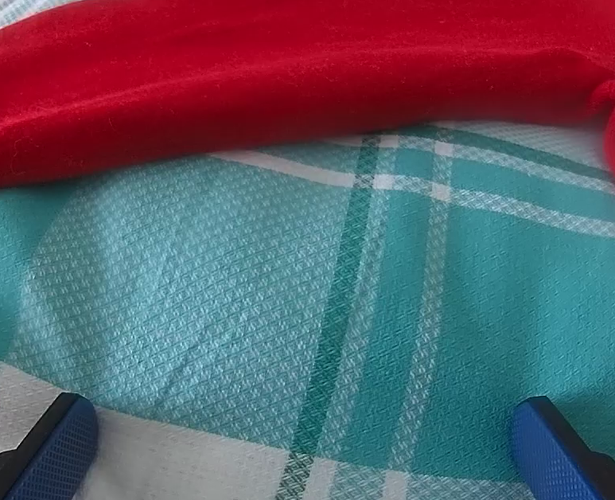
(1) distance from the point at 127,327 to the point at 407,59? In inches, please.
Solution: 4.4 inches.
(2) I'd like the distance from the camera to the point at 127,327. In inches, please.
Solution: 3.9 inches.
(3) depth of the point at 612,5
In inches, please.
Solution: 7.6 inches.
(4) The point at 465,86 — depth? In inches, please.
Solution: 5.6 inches.
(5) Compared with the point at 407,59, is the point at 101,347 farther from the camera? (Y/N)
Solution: N.
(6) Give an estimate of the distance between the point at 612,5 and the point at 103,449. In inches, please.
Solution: 10.9 inches.
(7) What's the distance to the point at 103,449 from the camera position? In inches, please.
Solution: 3.4 inches.
